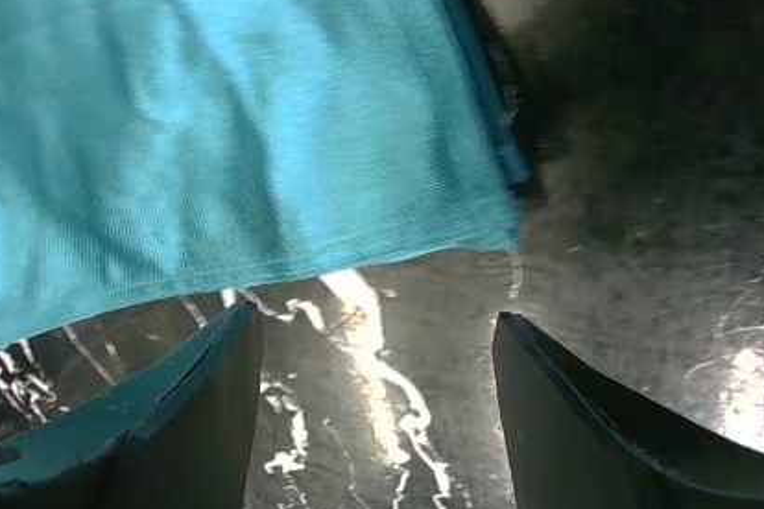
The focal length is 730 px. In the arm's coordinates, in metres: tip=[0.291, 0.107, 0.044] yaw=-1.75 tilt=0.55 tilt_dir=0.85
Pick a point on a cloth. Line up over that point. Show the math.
Cloth: at (135, 34)
Spot straight below the gripper: (426, 253)
Offset right in the picture ≈ -0.081 m
Offset up in the picture ≈ 0.041 m
Picture right, in the arm's axes = (cos(yaw), sin(yaw)) = (cos(-1.75), sin(-1.75)) = (-0.178, -0.984)
Picture up, in the arm's axes = (-sin(yaw), cos(yaw)) = (0.984, -0.178)
Move = offset right × picture right + offset up × picture up = -0.081 × (-0.178, -0.984) + 0.041 × (0.984, -0.178) = (0.055, 0.072) m
Target = tip + move = (0.291, 0.107) + (0.055, 0.072) = (0.346, 0.179) m
Length of the move = √(0.055² + 0.072²) = 0.091 m
Lined up to begin with (within 0.02 m)? 0.091 ≥ 0.02, so no
